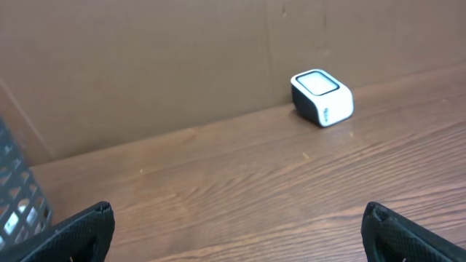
Question: What distance along the pointing axis separates the jaws from the grey basket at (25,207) (inches)? Reply in plain English.
Answer: Roughly 6.5 inches.

Question: Relative to my gripper, is the grey basket on the left or the right? Reply in plain English.
Answer: Left, no doubt.

